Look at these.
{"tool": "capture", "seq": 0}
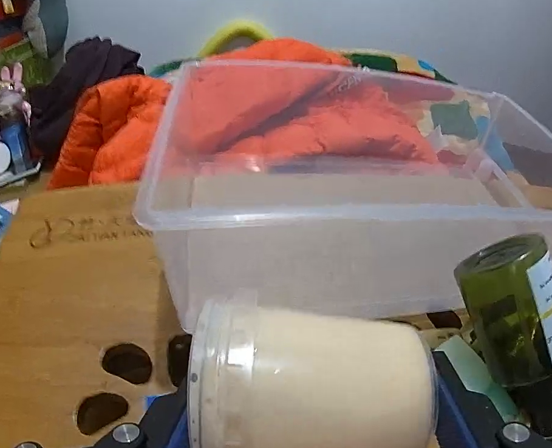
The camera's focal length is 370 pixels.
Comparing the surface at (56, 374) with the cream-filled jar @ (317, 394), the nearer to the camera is the cream-filled jar @ (317, 394).
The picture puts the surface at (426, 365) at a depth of 3.6 inches.
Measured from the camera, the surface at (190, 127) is 9.4 inches away.
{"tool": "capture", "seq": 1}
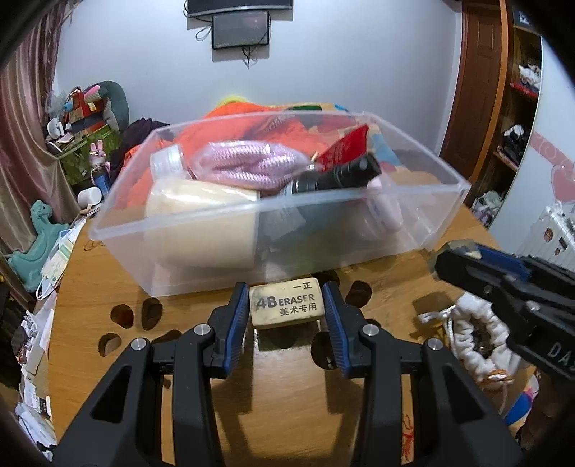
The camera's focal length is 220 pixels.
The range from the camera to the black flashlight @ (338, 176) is 4.4 inches.
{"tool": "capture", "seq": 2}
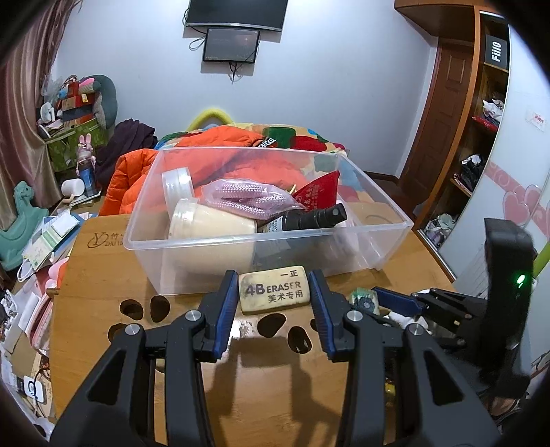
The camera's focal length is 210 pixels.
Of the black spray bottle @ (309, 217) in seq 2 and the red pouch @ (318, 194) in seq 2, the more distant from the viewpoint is the red pouch.
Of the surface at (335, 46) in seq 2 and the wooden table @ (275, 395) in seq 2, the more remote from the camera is the surface at (335, 46) in seq 2.
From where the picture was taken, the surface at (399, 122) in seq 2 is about 72.9 inches away.
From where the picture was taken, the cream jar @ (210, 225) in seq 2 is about 6.2 inches away.
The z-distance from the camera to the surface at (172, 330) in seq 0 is 6.5 inches.
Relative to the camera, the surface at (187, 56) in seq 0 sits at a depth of 63.5 inches.
